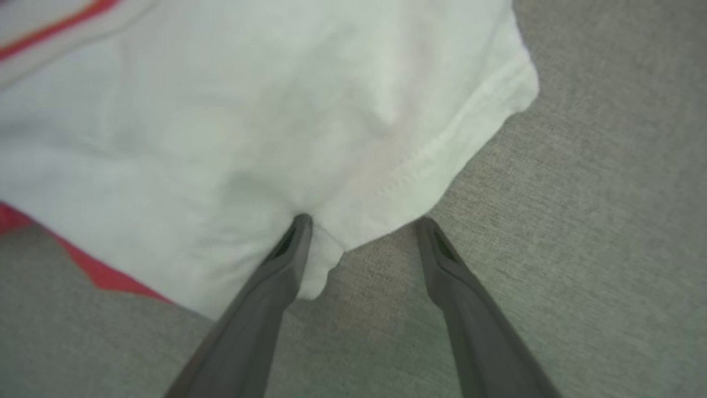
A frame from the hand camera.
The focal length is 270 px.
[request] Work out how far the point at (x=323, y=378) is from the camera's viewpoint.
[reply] Somewhere near 3.9 in.
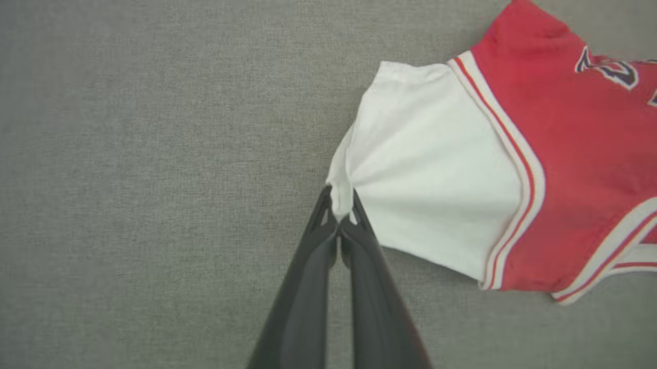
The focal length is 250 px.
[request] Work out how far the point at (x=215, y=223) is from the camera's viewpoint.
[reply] Somewhere near 6.6 in.
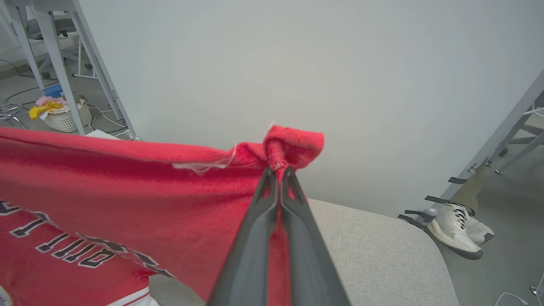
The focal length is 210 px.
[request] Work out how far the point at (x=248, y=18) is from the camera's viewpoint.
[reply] Somewhere near 18.7 in.
